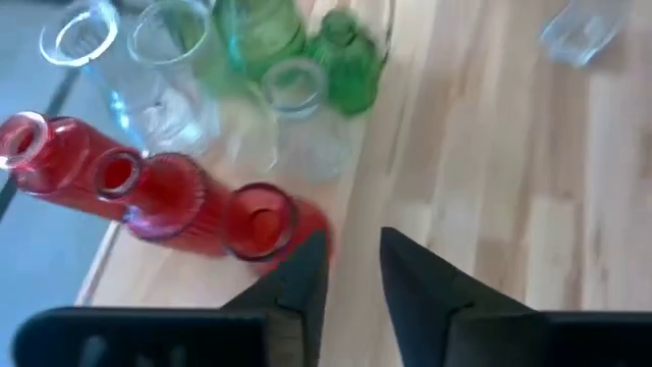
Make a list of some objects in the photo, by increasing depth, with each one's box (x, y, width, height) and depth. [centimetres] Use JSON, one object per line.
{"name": "red glass bottle", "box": [0, 112, 125, 108], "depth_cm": 17.6}
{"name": "red glass bottle", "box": [221, 182, 111, 92], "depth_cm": 18.9}
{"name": "red glass bottle", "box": [93, 149, 137, 107], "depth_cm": 19.0}
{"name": "green glass bottle", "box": [213, 0, 94, 82], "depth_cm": 25.5}
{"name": "green glass bottle", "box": [307, 9, 76, 107], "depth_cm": 26.6}
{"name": "clear glass bottle", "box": [541, 0, 92, 67], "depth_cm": 32.6}

